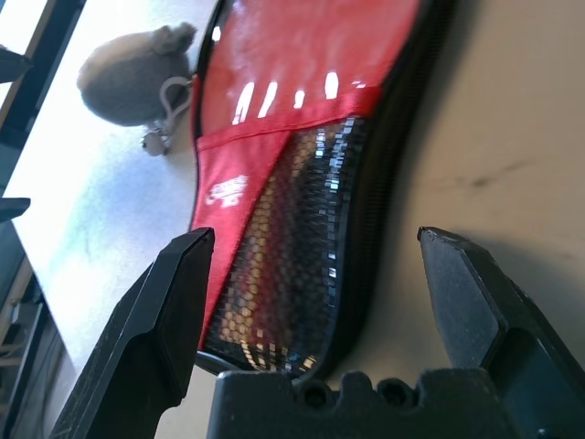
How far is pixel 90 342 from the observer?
0.942 feet

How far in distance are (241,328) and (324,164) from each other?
0.08m

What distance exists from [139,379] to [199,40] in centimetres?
29.1

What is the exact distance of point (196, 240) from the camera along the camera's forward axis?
0.353 ft

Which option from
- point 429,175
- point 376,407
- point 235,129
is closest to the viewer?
point 376,407

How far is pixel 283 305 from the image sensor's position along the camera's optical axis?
0.500 ft

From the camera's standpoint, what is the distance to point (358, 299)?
142mm

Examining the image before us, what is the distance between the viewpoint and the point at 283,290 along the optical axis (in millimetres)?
154

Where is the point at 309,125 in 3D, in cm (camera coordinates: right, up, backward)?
(1.0, 4.4, -16.8)

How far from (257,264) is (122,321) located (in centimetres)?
9.1

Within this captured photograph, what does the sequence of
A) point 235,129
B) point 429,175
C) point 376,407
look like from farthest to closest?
point 235,129
point 429,175
point 376,407

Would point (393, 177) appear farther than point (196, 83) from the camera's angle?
No

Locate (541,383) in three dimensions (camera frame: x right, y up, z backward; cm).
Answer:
(5.0, -3.2, -6.9)

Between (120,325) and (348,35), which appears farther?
(348,35)

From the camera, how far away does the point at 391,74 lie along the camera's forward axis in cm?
14.8

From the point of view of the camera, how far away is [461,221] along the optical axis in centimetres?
13.0

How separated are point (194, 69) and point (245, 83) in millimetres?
90

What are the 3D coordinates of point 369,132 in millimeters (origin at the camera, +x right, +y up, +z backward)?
(33, 35, -146)

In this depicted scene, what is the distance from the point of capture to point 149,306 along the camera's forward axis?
0.265 ft

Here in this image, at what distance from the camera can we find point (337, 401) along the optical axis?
0.06 m

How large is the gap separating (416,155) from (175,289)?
11.1 centimetres

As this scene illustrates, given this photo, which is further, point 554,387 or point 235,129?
point 235,129

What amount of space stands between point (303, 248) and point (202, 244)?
0.176 feet
